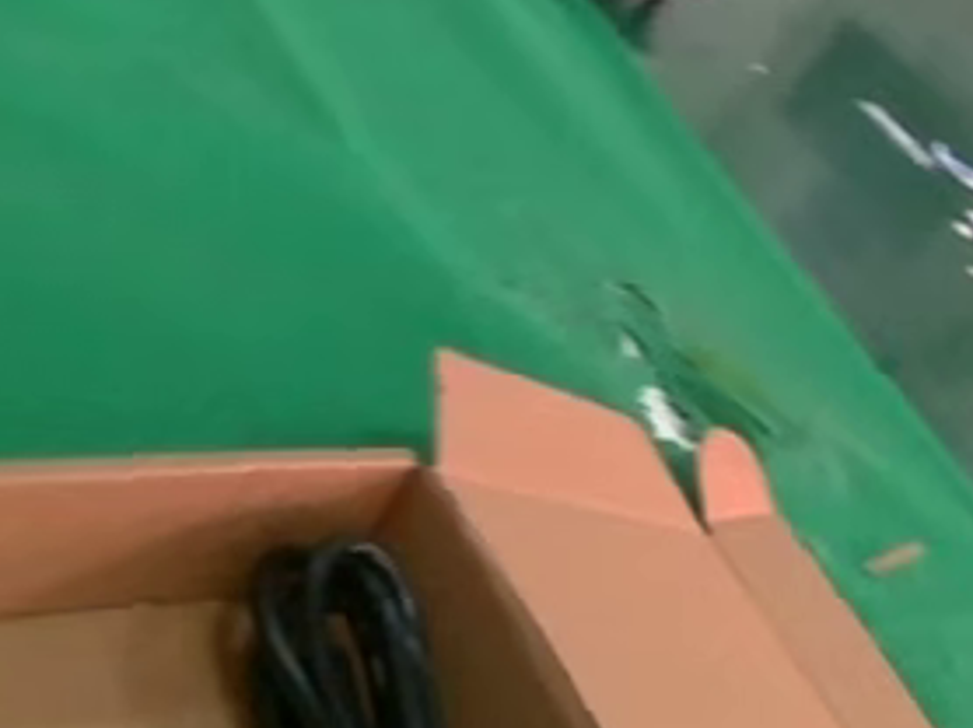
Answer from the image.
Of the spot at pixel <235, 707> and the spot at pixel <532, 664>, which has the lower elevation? spot at pixel <235, 707>
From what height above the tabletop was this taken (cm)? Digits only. 26.9
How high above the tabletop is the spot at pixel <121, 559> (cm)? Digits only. 1.8
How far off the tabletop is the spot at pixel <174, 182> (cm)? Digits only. 0.0
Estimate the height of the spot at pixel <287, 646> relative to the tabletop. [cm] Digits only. 1.9
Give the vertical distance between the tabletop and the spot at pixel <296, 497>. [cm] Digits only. 3.6
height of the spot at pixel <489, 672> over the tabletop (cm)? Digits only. 3.2
